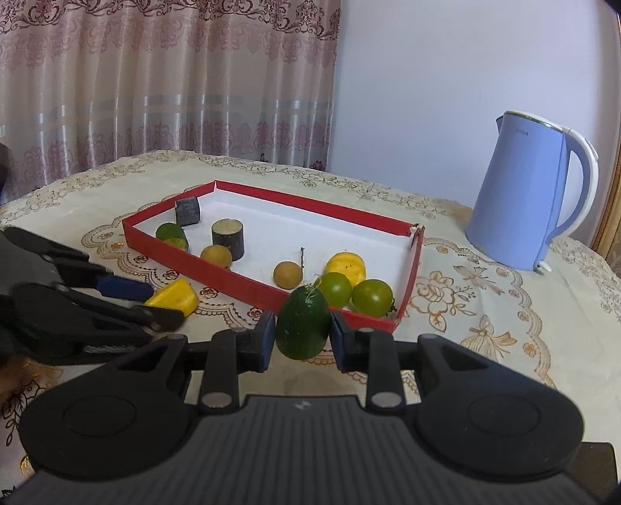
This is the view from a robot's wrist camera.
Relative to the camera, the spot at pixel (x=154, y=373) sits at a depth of 62 mm.
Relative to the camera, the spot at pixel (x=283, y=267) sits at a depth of 268 mm.
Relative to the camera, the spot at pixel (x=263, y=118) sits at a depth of 1165 mm.
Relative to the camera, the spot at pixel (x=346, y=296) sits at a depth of 235 mm.
